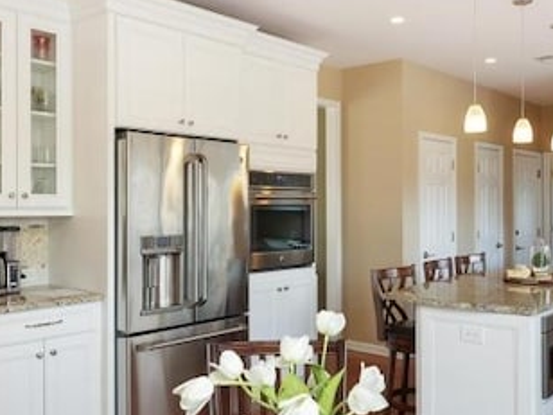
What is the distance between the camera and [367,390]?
106cm

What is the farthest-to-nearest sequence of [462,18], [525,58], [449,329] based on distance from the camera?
[525,58]
[462,18]
[449,329]

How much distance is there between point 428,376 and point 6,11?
291 centimetres

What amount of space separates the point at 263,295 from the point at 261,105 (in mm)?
1329

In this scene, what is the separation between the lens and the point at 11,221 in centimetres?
380

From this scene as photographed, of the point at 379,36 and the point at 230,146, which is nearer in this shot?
the point at 230,146

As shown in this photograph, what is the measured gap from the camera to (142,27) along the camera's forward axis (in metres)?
3.63

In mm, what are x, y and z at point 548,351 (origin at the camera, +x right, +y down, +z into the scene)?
(1310, 691, 3008)

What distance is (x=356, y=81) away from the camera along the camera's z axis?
610 centimetres

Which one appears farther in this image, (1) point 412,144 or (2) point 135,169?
(1) point 412,144

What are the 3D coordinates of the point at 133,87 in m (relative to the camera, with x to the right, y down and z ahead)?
(-0.78, -0.66, 3.58)

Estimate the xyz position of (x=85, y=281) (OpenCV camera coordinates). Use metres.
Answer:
(-1.07, 0.41, 3.65)

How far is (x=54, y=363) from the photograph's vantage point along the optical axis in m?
3.35

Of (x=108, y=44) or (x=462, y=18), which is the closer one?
(x=108, y=44)

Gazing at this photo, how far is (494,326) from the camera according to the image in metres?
3.02

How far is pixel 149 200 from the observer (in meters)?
3.57

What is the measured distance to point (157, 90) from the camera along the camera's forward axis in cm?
369

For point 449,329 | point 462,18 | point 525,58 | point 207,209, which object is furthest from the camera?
point 525,58

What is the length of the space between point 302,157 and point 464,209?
257 centimetres

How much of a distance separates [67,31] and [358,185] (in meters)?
3.15

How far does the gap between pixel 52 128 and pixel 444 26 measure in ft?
9.38

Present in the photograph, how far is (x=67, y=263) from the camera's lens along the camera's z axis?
378 cm

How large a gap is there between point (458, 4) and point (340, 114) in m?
2.04
